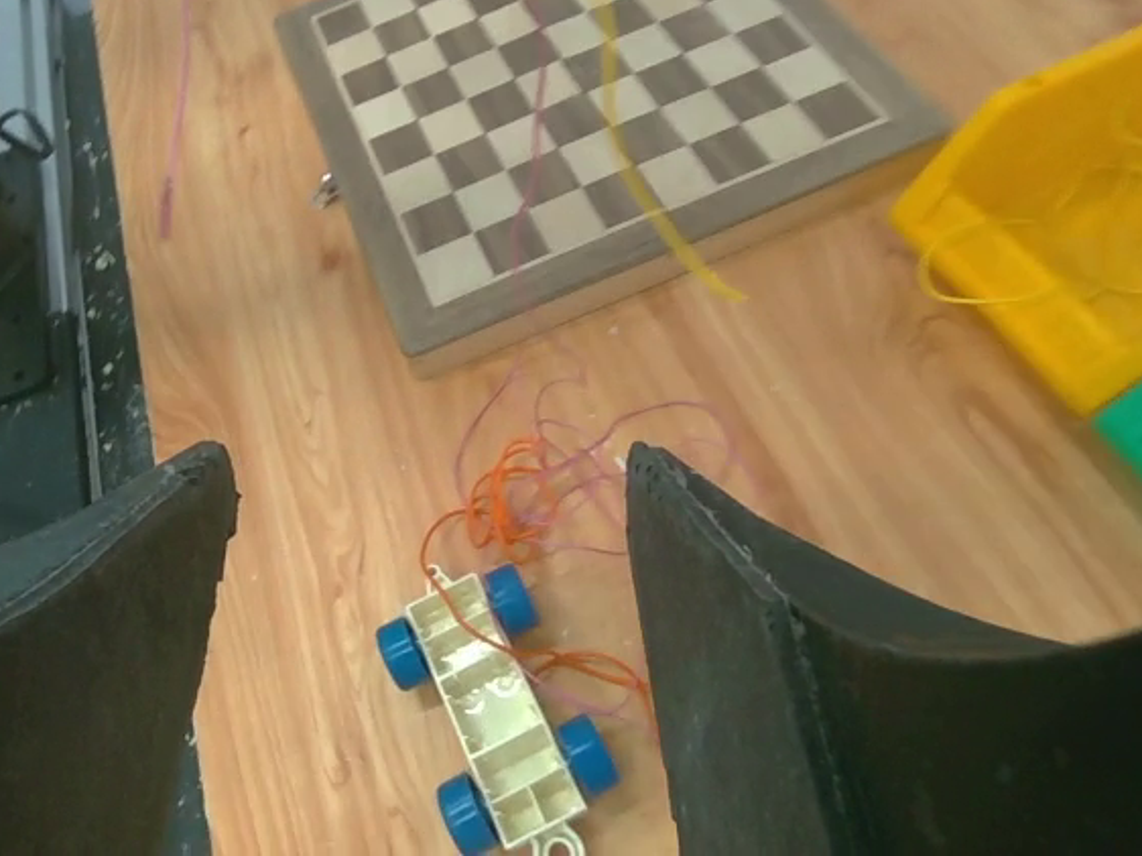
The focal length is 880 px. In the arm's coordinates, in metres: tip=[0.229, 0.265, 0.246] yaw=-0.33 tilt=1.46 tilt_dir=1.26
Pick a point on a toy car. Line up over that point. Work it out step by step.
Toy car: at (539, 769)
Spot straight below the gripper: (533, 718)
Gap right in the image ≈ 0.002 m
Gap up in the image ≈ -0.017 m
Image right, in the arm's axes = (cos(yaw), sin(yaw)) = (cos(-0.33), sin(-0.33)) = (0.946, -0.324)
Image up, in the arm's axes = (-sin(yaw), cos(yaw)) = (0.324, 0.946)
Move = gap right × image right + gap up × image up = 0.002 × (0.946, -0.324) + (-0.017) × (0.324, 0.946) = (-0.004, -0.017) m
New position = tip + move = (0.229, 0.265) + (-0.004, -0.017) = (0.225, 0.248) m
Length of the move = √((-0.004)² + (-0.017)²) = 0.017 m
Lined up before moving (within 0.02 m)? 0.017 < 0.02, so yes
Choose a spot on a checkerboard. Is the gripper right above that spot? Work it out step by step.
Checkerboard: at (754, 92)
Spot straight below the gripper: (533, 718)
Gap right in the image ≈ 0.131 m
Gap up in the image ≈ 0.301 m
Image right, in the arm's axes = (cos(yaw), sin(yaw)) = (cos(-0.33), sin(-0.33)) = (0.946, -0.324)
Image up, in the arm's axes = (-sin(yaw), cos(yaw)) = (0.324, 0.946)
Move = gap right × image right + gap up × image up = 0.131 × (0.946, -0.324) + 0.301 × (0.324, 0.946) = (0.221, 0.242) m
New position = tip + move = (0.229, 0.265) + (0.221, 0.242) = (0.450, 0.507) m
Length of the move = √(0.221² + 0.242²) = 0.328 m
Lined up (within 0.02 m)? 0.328 ≥ 0.02, so no
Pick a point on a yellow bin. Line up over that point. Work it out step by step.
Yellow bin: at (1114, 210)
Spot straight below the gripper: (533, 718)
Gap right in the image ≈ 0.281 m
Gap up in the image ≈ 0.216 m
Image right, in the arm's axes = (cos(yaw), sin(yaw)) = (cos(-0.33), sin(-0.33)) = (0.946, -0.324)
Image up, in the arm's axes = (-sin(yaw), cos(yaw)) = (0.324, 0.946)
Move = gap right × image right + gap up × image up = 0.281 × (0.946, -0.324) + 0.216 × (0.324, 0.946) = (0.336, 0.113) m
New position = tip + move = (0.229, 0.265) + (0.336, 0.113) = (0.565, 0.378) m
Length of the move = √(0.336² + 0.113²) = 0.354 m
Lined up before moving (within 0.02 m)? 0.354 ≥ 0.02, so no
